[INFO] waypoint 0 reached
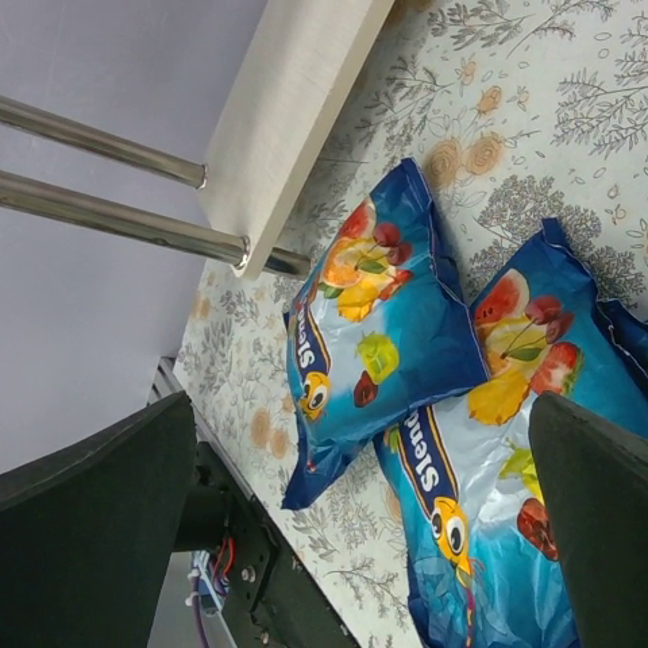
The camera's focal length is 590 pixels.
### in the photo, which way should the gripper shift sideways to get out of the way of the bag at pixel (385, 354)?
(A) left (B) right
A

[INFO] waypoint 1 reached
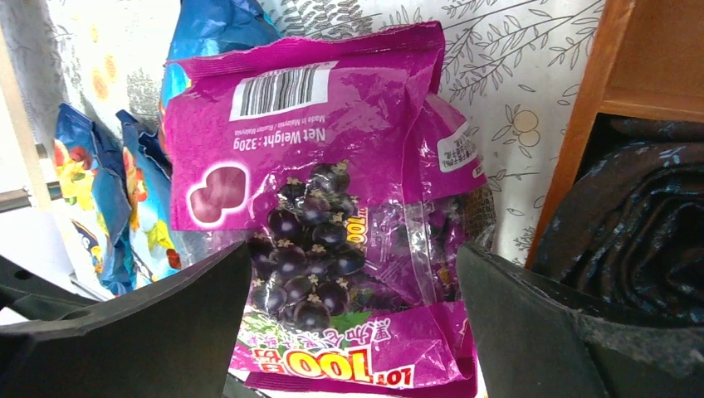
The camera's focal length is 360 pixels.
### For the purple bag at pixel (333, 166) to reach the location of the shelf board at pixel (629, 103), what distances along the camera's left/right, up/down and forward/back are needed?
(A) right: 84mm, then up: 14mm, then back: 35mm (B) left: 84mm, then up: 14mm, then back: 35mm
A

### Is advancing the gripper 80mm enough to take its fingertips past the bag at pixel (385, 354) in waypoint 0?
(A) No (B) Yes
A

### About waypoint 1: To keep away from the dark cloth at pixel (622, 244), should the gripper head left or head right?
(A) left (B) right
A

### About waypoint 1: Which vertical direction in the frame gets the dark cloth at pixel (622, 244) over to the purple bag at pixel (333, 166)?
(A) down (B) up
B

